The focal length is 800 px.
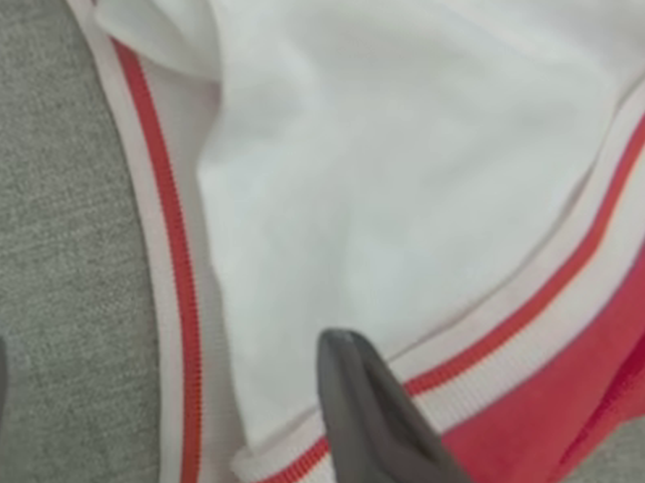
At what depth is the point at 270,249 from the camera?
0.143 metres

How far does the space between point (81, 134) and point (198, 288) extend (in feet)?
0.121

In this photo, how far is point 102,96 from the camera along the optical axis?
14.8 cm

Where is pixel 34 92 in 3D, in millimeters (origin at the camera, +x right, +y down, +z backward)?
(-53, -29, -143)

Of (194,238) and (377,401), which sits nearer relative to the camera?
(377,401)

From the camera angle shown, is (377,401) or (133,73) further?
(133,73)

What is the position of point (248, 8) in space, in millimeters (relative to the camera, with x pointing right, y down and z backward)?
(-13, -39, -134)

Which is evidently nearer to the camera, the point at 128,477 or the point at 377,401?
the point at 377,401

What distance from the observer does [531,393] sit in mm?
154

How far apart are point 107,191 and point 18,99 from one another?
0.079 feet

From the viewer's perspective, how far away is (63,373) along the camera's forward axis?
0.470ft

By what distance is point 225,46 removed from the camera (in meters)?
0.133

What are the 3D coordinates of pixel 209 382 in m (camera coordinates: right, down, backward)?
(-0.021, 0.027, -0.150)

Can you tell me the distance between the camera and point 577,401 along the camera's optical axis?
15.9 centimetres

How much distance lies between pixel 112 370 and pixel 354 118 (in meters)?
0.064

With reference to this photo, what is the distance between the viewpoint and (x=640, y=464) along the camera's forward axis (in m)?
0.185

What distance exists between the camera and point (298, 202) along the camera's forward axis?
0.144 m

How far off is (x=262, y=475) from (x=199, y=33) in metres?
0.079

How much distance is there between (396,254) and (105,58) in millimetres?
65

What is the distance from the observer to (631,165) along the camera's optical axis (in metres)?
0.163
